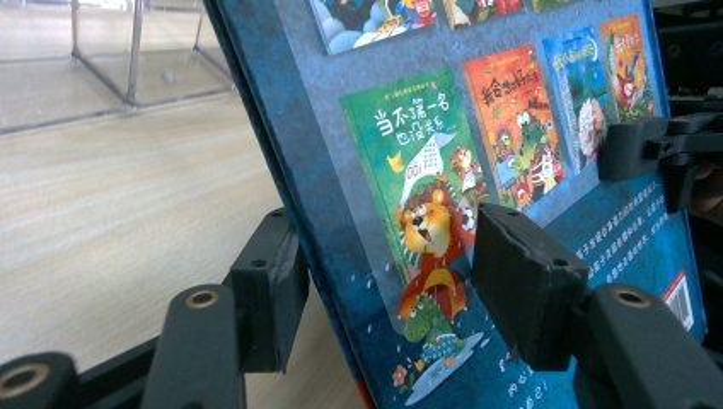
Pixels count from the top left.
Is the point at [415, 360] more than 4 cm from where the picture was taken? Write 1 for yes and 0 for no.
1
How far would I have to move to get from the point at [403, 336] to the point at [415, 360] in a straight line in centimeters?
0.7 cm
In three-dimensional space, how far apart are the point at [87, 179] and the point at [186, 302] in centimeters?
14.6 cm
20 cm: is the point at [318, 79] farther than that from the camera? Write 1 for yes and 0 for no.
0
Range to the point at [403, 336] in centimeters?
9.0 cm
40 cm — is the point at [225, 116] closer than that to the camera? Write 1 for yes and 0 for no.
1
